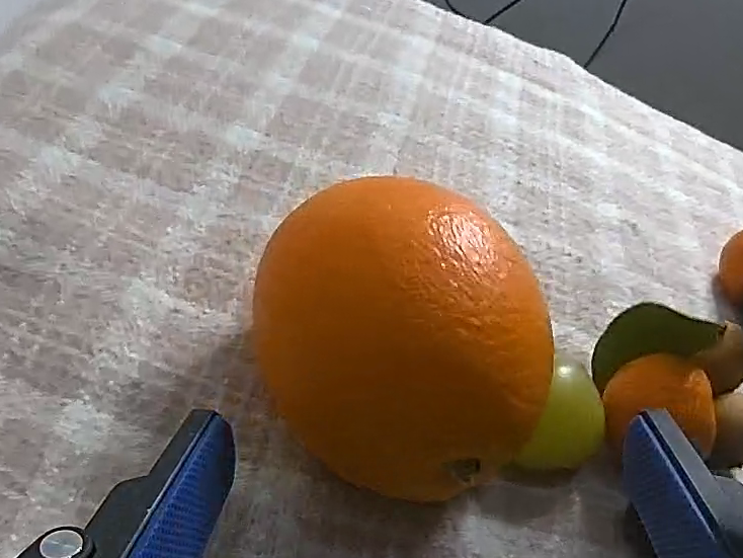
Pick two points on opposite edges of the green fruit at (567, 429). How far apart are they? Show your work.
True span ≈ 2.7 cm
Opposite edges: (549, 471), (591, 376)
Apparent span = √((591 − 549)² + (471 − 376)²) = 104 px
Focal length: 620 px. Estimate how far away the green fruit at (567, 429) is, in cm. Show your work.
Depth = focal length × true span ÷ apparent span = 620 × 2.7 ÷ 104 = 16.1 cm
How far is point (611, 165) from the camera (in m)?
0.287
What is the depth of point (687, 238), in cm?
27.3
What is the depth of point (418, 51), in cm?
29.3
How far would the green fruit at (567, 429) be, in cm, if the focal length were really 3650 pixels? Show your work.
Depth = focal length × true span ÷ apparent span = 3650 × 2.7 ÷ 104 = 94.8 cm
